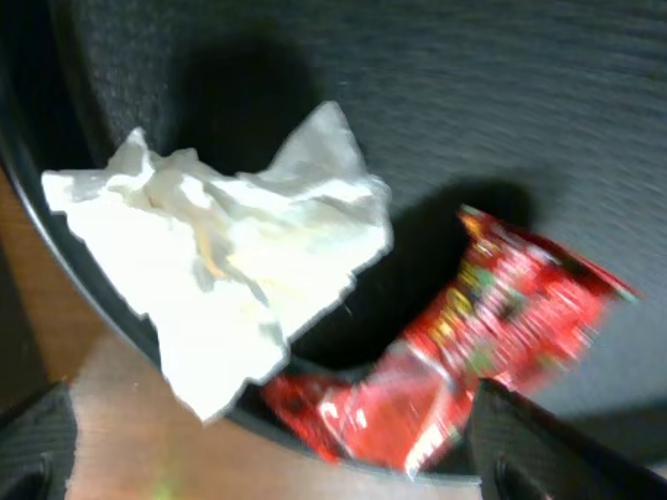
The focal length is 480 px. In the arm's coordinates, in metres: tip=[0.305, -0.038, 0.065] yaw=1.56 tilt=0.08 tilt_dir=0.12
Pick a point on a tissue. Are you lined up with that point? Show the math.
Tissue: at (285, 231)
Going straight down, the gripper lands at: (275, 219)
Error right in the picture ≈ 0.002 m
Error up in the picture ≈ 0.014 m (measured in the arm's xy plane; from this camera angle, the point appears below the landing spot)
Picture right, in the arm's axes = (cos(yaw), sin(yaw)) = (cos(1.56), sin(1.56)) = (0.011, 1.000)
Picture up, in the arm's axes = (-sin(yaw), cos(yaw)) = (-1.000, 0.011)
Move = error right · picture right + error up · picture up = 0.002 · (0.011, 1.000) + 0.014 · (-1.000, 0.011) = (-0.014, 0.002) m
Goal = tip + move = (0.305, -0.038) + (-0.014, 0.002) = (0.291, -0.036) m
Length of the move = √((-0.014)² + 0.002²) = 0.014 m
Lined up (within 0.02 m)? 0.014 < 0.02, so yes
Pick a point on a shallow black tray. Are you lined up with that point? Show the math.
Shallow black tray: at (536, 91)
Going straight down, the gripper lands at: (275, 219)
Error right in the picture ≈ 0.078 m
Error up in the picture ≈ 0.044 m
Picture right, in the arm's axes = (cos(yaw), sin(yaw)) = (cos(1.56), sin(1.56)) = (0.011, 1.000)
Picture up, in the arm's axes = (-sin(yaw), cos(yaw)) = (-1.000, 0.011)
Move = error right · picture right + error up · picture up = 0.078 · (0.011, 1.000) + 0.044 · (-1.000, 0.011) = (-0.043, 0.078) m
Goal = tip + move = (0.305, -0.038) + (-0.043, 0.078) = (0.262, 0.040) m
Length of the move = √((-0.043)² + 0.078²) = 0.089 m
Lined up (within 0.02 m)? 0.089 ≥ 0.02, so no
